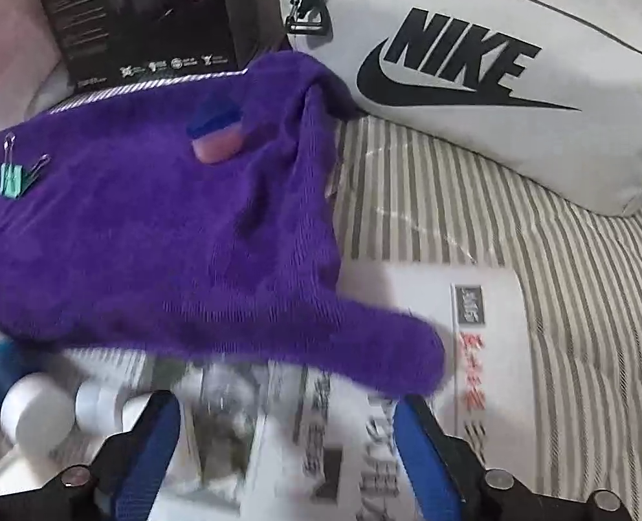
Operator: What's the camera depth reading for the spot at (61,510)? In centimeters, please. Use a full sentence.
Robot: From where the picture was taken, the spot at (61,510) is about 5.4 centimetres away.
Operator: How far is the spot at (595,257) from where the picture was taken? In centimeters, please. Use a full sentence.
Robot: The spot at (595,257) appears at a camera distance of 20.0 centimetres.
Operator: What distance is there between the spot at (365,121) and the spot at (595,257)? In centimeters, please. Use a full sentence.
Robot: Between the spot at (365,121) and the spot at (595,257), the distance is 18.8 centimetres.
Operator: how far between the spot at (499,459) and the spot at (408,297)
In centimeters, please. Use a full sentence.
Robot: The spot at (408,297) lies at a distance from the spot at (499,459) of about 8.2 centimetres.
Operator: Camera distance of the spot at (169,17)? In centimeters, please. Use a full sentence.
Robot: The spot at (169,17) appears at a camera distance of 31.9 centimetres.
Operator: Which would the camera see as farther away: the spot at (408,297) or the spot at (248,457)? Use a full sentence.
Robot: Seen from the camera, of the spot at (408,297) and the spot at (248,457) the further one is the spot at (408,297).
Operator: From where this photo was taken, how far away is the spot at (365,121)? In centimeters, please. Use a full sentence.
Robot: The estimated depth of the spot at (365,121) from the camera is 28.9 centimetres.
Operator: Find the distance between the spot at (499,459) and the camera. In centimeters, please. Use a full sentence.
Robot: The picture puts the spot at (499,459) at a depth of 13.1 centimetres.
